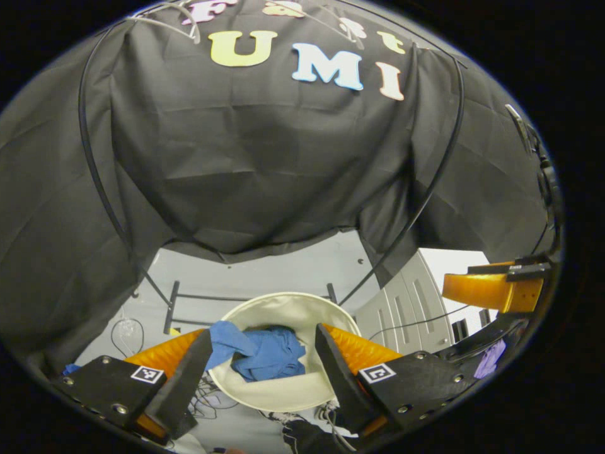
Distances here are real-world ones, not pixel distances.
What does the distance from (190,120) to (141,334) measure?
1260 millimetres

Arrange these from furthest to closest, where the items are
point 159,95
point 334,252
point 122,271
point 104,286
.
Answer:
point 334,252 > point 122,271 > point 104,286 > point 159,95

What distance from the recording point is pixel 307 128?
807 millimetres

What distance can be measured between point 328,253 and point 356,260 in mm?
191

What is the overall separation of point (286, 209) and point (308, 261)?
37.4 cm

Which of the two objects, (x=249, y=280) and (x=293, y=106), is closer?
(x=293, y=106)

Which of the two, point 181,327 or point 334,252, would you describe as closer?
point 181,327

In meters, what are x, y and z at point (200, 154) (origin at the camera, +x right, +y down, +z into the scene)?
(-0.437, -0.374, 0.752)

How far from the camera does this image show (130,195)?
712 mm

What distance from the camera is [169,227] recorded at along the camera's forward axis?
3.345 ft

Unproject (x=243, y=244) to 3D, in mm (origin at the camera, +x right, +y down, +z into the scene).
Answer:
(-335, 118, 1109)

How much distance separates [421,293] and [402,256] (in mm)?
697

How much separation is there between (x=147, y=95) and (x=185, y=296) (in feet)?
3.858

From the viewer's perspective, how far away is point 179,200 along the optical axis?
858 millimetres

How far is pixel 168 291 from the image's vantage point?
88.0cm

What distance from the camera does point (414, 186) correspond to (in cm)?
103.2

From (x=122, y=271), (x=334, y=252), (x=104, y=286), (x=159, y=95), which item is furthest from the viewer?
(x=334, y=252)

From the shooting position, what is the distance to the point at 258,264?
1.110 meters

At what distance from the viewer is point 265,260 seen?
1.137m

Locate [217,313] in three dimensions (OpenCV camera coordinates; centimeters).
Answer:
(-41.2, 50.4, 87.1)

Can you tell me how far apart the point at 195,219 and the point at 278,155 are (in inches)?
22.44

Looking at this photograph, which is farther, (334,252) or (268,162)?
(334,252)

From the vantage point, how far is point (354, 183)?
1064mm
